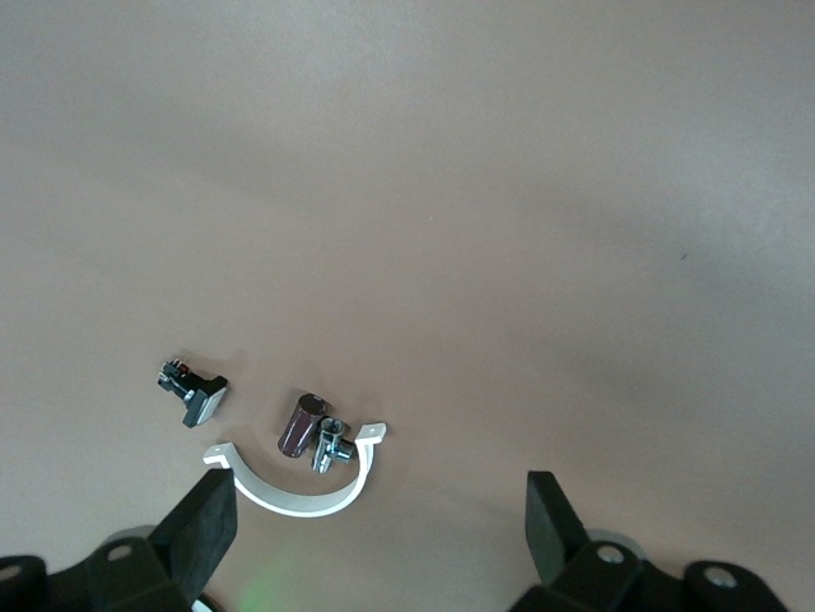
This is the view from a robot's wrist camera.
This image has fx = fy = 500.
tool tip to the metal fitting at <333, 445> ... 13.4 in
